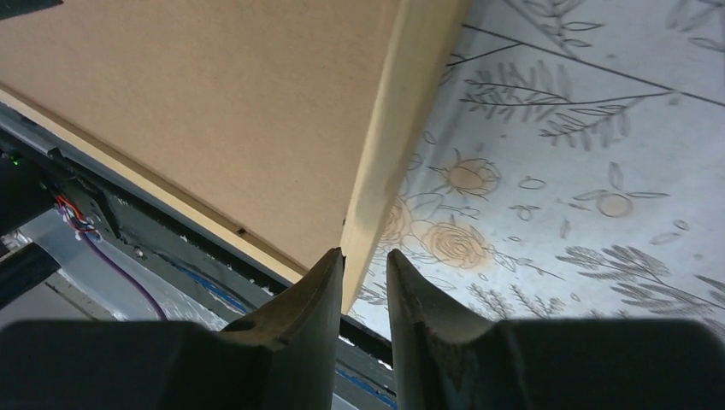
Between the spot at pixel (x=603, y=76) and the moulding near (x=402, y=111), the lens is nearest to the spot at pixel (x=603, y=76).
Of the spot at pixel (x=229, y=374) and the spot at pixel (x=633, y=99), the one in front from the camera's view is the spot at pixel (x=229, y=374).
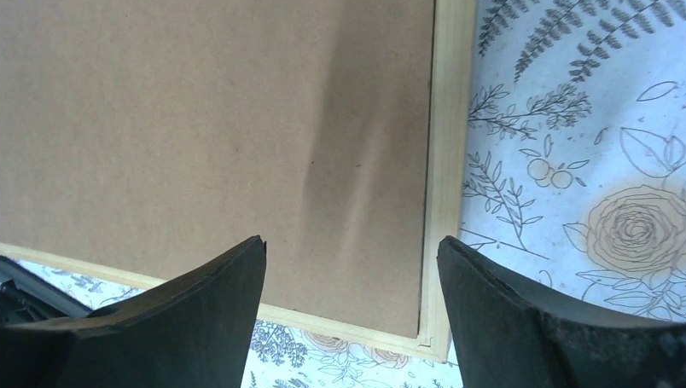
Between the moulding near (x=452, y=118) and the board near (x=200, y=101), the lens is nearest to the moulding.
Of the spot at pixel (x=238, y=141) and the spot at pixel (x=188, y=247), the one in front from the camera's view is the spot at pixel (x=238, y=141).
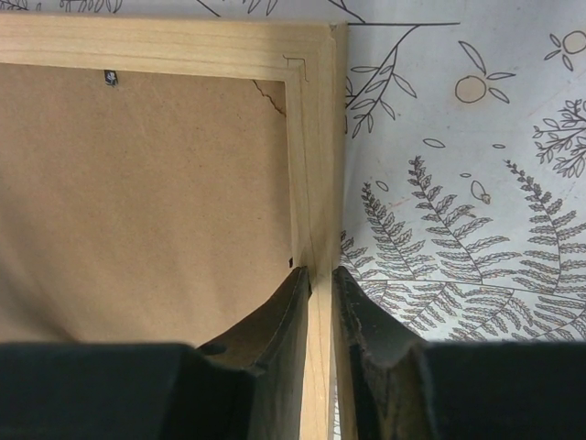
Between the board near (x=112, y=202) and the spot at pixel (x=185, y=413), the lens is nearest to the spot at pixel (x=185, y=413).
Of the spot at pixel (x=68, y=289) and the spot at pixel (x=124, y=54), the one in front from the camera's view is the spot at pixel (x=124, y=54).
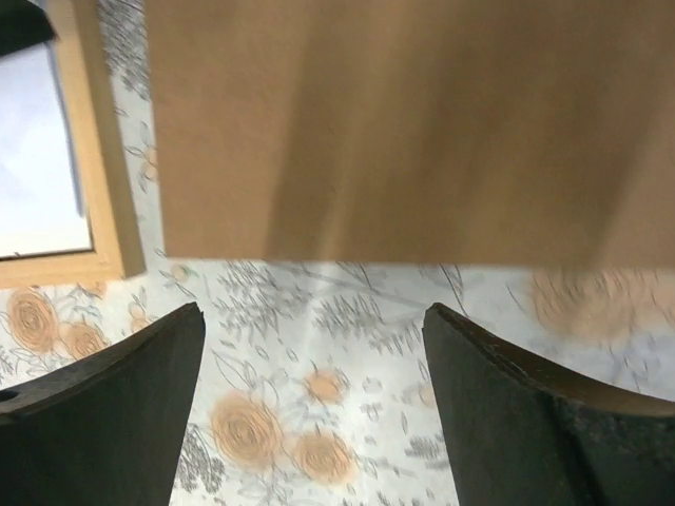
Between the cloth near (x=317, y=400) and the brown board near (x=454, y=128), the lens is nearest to the brown board.
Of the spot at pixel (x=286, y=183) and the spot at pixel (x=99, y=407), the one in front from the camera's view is the spot at pixel (x=99, y=407).
